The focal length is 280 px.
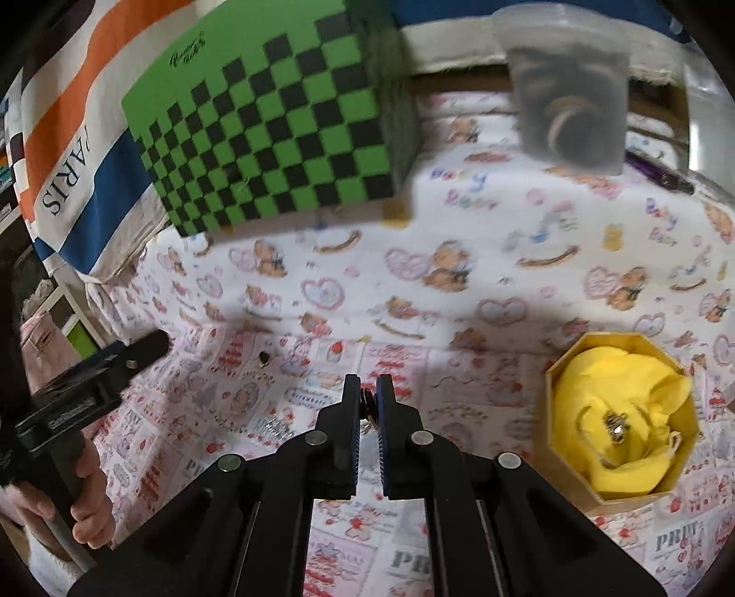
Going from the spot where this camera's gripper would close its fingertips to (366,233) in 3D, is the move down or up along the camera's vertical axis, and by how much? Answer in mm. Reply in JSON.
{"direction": "up", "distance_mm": 83}

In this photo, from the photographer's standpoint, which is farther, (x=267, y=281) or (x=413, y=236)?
(x=267, y=281)

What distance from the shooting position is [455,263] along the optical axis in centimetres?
16.4

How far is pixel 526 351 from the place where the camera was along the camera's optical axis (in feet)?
0.638

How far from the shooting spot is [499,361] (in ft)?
0.647

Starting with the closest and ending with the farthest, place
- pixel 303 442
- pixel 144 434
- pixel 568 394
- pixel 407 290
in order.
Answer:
pixel 303 442 < pixel 568 394 < pixel 407 290 < pixel 144 434

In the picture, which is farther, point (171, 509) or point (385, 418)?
point (385, 418)

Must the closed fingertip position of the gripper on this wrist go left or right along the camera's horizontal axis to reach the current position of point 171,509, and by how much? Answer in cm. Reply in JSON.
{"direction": "left", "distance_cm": 4.7}

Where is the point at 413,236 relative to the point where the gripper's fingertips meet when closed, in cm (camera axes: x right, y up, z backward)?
(2.6, 7.9, -3.1)

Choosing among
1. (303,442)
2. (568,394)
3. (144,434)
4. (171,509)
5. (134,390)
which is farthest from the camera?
(134,390)

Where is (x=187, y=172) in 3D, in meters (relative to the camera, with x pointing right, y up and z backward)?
(-0.116, 0.088, -0.139)

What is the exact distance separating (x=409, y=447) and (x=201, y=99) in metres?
0.185

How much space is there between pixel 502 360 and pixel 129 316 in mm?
579

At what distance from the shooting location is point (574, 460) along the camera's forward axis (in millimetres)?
105

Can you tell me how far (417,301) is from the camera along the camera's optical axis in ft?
0.640

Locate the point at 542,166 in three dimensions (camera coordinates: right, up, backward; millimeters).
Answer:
(103, 84, -127)

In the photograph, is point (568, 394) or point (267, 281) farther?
point (267, 281)

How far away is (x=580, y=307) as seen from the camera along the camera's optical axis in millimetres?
153

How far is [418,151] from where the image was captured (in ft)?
0.595

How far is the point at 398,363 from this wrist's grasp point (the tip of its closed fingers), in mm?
93

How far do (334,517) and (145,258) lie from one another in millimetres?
340

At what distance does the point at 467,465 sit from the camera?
0.066 m

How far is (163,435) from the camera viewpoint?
8.05 inches

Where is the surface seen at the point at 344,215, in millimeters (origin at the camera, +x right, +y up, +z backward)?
(-14, 57, -163)

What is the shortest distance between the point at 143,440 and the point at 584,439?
38.7 cm

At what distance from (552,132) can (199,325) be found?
1.359ft
